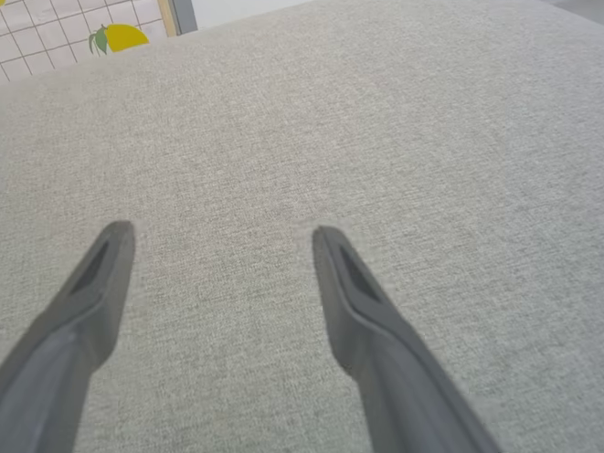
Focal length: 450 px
The camera depth at pixel <281, 26> is 40.0cm.
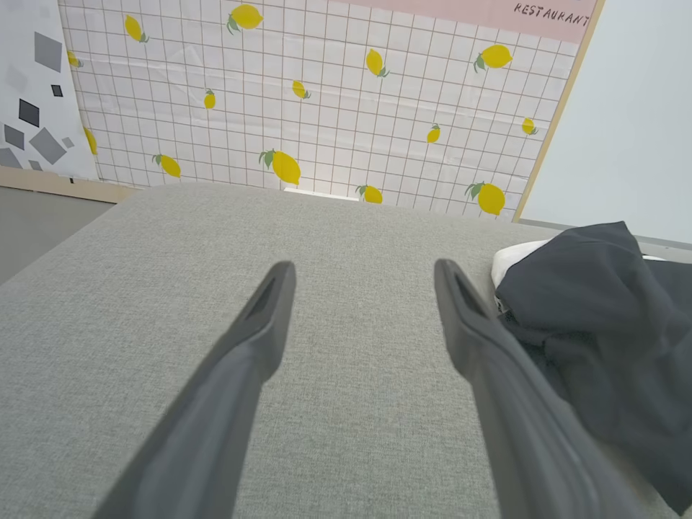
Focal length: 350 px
The camera depth at pixel <432, 169> is 94.0cm.
